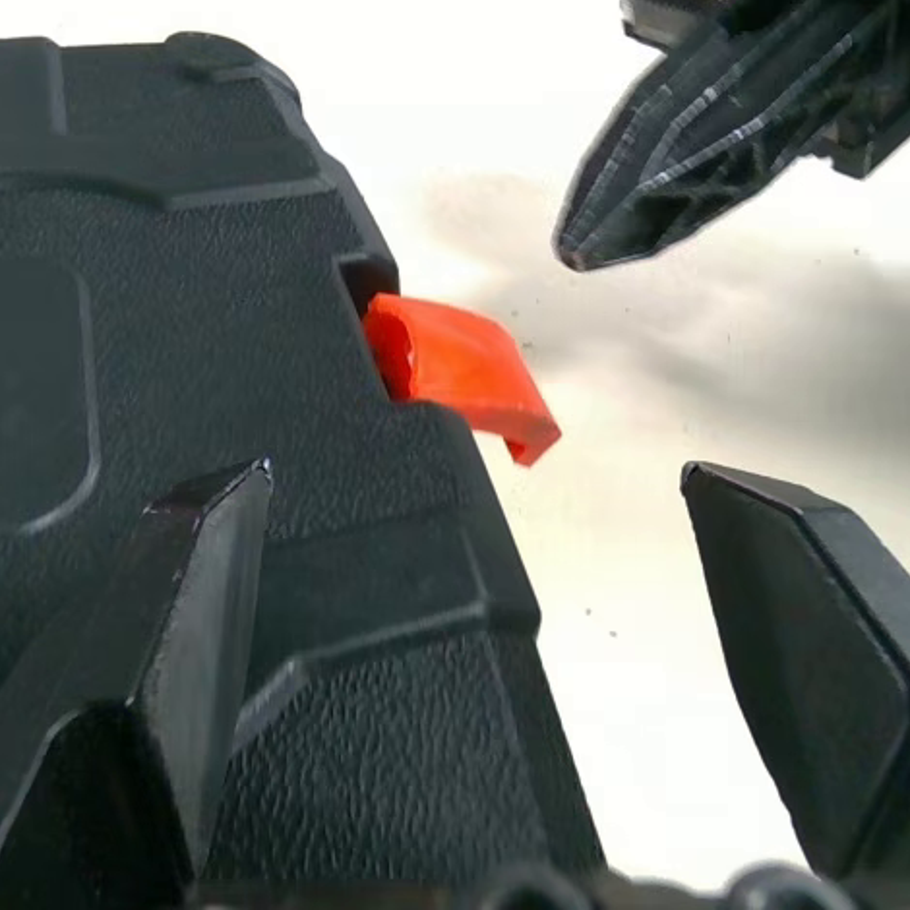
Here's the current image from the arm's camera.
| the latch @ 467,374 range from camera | 13 centimeters |
